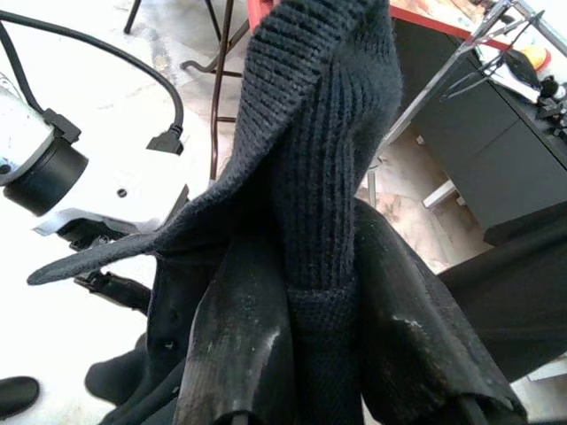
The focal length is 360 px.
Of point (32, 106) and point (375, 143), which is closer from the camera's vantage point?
point (375, 143)

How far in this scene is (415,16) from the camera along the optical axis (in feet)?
2.70

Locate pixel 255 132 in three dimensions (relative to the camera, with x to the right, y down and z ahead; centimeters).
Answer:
(-0.5, -1.4, 6.2)

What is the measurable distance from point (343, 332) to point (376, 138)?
0.04 meters

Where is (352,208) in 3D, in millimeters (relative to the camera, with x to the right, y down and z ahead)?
(12, 0, 63)

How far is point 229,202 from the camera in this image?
0.07m

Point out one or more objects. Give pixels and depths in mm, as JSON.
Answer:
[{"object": "knit cloth", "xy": [323, 178], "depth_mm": 59}]

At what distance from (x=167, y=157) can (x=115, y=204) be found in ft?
0.14

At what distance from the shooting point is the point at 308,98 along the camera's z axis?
0.06 meters

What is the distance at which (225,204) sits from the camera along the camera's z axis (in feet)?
0.23

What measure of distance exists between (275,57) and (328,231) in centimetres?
3.1

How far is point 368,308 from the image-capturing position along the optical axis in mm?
60

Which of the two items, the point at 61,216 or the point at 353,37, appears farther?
the point at 61,216

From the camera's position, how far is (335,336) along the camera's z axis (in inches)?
2.49

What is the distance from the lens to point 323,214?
0.06 metres

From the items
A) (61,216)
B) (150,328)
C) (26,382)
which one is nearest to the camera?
(150,328)

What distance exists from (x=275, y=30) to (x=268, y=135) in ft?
0.06

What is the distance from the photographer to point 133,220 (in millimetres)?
214
